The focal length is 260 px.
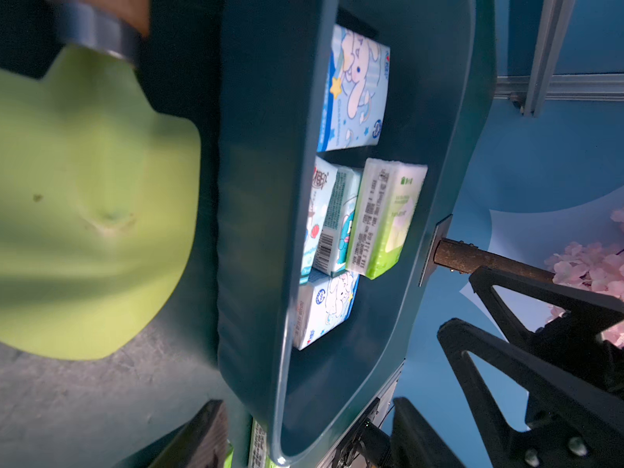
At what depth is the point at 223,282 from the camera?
13.3 cm

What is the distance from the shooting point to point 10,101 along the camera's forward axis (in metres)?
0.067

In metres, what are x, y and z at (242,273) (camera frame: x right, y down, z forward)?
(-0.032, 0.017, 0.117)

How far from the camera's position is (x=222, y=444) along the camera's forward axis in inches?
3.29

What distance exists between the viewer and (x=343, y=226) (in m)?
0.187

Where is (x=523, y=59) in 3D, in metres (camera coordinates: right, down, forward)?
(0.420, -0.323, 0.543)

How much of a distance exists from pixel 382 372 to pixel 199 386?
0.534m

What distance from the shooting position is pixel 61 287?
8.8 cm

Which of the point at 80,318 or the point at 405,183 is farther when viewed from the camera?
the point at 405,183

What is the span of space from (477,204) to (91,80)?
81.6 cm

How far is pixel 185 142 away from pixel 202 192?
2.6 centimetres

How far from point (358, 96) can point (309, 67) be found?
8.8cm

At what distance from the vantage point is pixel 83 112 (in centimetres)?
7.7

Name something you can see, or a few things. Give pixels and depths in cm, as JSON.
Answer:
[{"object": "trowel", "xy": [63, 202], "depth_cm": 8.0}]

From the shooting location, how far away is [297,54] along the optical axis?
7.8 centimetres

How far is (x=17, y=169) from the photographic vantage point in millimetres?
71

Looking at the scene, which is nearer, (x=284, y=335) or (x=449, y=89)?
(x=284, y=335)
